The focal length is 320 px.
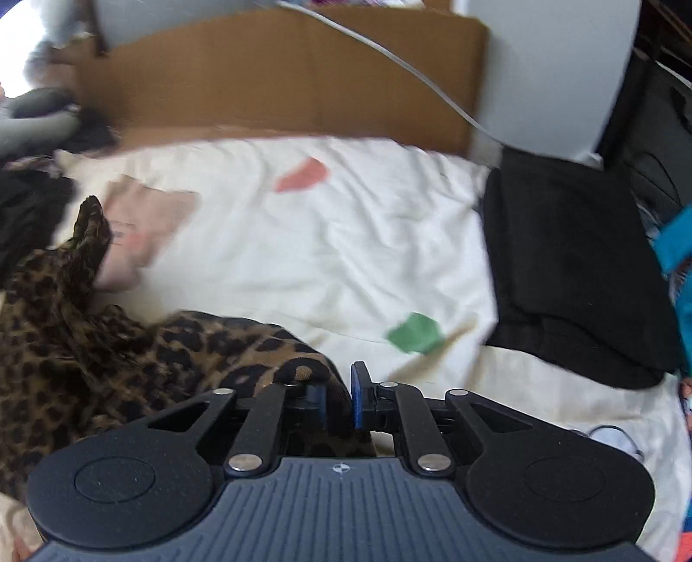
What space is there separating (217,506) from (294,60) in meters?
0.498

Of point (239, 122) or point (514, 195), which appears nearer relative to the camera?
point (514, 195)

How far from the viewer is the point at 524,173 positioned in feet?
1.056

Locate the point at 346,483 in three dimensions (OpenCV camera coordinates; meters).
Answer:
(0.000, 0.034, 0.052)

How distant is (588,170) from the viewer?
1.073 ft

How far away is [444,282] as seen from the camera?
0.920 feet

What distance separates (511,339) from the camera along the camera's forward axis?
244mm

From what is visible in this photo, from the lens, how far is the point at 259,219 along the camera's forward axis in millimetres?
334

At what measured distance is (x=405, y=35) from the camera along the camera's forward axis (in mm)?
291

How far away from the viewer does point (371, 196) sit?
1.136ft

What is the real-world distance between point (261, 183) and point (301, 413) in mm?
340

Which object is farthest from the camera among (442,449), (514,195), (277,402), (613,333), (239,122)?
(239,122)

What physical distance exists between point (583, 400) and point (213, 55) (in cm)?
66.7

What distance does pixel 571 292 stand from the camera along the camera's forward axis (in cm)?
23.3

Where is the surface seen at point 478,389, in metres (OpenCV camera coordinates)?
(0.103, 0.073, 0.225)

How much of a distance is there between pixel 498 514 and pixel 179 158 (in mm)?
529

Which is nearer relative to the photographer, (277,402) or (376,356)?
(277,402)

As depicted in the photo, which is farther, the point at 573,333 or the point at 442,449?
the point at 573,333

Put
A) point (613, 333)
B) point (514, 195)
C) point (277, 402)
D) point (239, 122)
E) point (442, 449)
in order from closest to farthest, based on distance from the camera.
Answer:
1. point (442, 449)
2. point (277, 402)
3. point (613, 333)
4. point (514, 195)
5. point (239, 122)

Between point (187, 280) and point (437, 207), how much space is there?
0.886 ft

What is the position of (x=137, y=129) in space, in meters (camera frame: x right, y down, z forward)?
(-0.472, -0.377, 0.556)

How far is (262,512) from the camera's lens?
0.141ft

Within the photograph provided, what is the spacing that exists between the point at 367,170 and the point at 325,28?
0.211m
